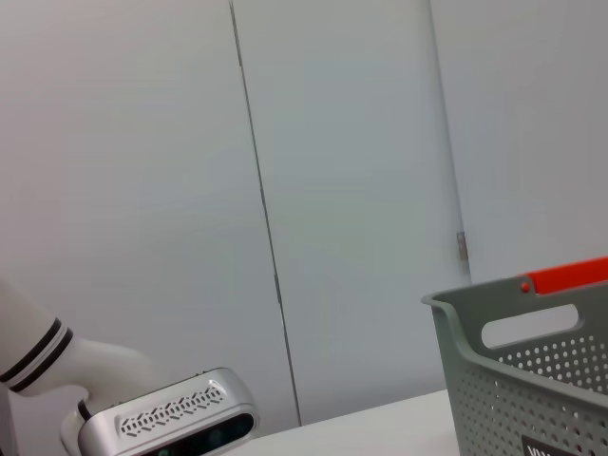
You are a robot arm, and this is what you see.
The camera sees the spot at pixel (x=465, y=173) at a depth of 34.6 inches.
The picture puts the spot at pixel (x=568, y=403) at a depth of 13.8 inches.
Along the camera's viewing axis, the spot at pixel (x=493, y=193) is 32.8 inches out.
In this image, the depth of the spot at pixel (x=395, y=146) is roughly 35.3 inches.
